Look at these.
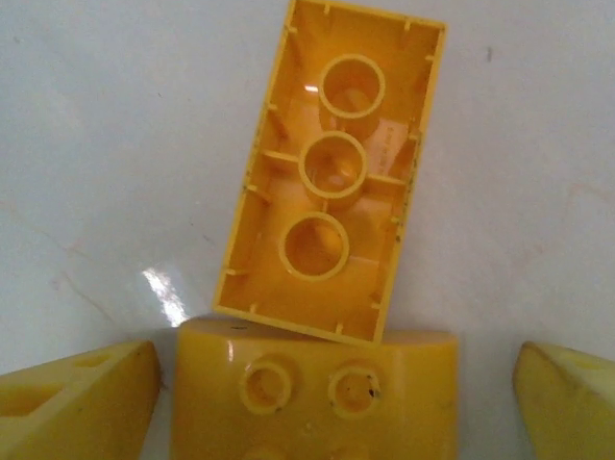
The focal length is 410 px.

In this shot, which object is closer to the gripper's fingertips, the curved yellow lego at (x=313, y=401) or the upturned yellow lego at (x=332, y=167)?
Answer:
curved yellow lego
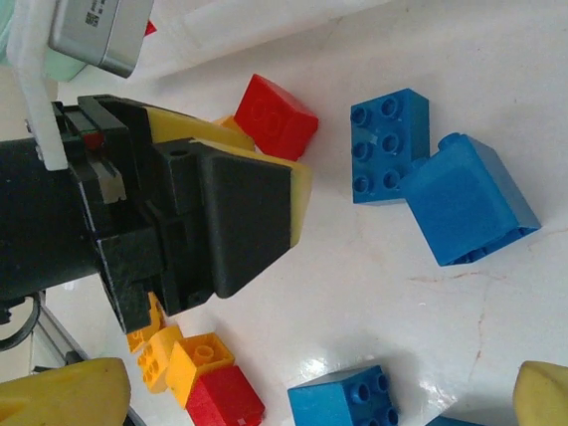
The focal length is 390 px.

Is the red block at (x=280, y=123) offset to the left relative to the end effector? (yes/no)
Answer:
yes
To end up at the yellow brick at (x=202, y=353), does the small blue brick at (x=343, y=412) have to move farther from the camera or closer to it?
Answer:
farther
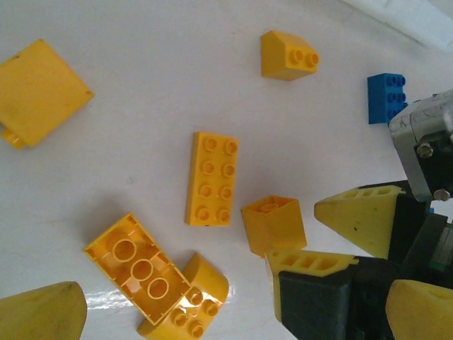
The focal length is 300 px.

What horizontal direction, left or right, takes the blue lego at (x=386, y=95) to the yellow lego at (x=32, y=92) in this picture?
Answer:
left
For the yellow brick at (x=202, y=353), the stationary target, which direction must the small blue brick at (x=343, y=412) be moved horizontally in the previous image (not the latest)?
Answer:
left
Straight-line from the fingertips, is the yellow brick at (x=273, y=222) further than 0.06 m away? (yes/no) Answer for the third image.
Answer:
yes
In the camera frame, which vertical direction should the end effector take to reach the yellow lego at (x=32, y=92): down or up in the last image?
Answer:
up
